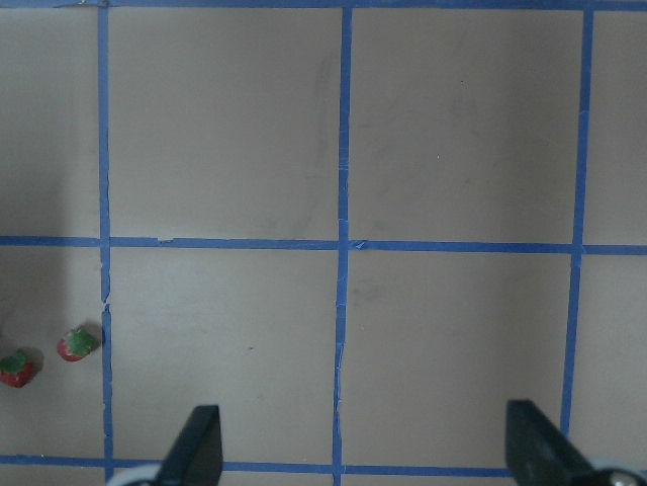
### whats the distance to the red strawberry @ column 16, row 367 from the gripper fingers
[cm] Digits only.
45.0

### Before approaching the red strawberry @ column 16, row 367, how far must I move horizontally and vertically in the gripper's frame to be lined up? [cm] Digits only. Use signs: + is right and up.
[-32.5, -9.7]

